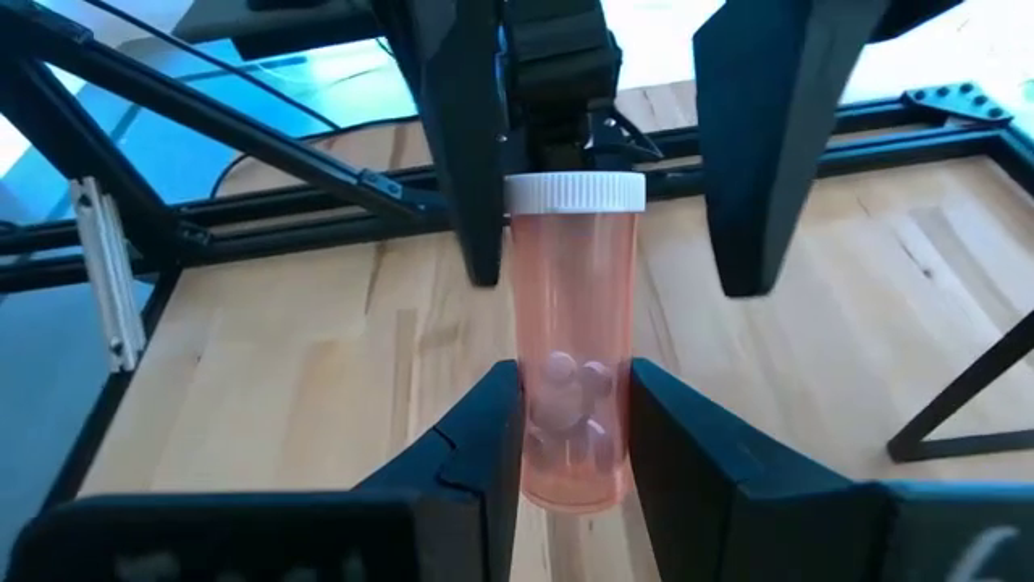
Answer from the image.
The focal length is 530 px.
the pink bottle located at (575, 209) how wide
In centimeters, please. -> roughly 2.3 cm
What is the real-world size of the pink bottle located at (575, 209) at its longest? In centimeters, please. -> It measures roughly 6.9 cm.
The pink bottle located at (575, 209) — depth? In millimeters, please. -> Roughly 98 mm from the viewpoint.
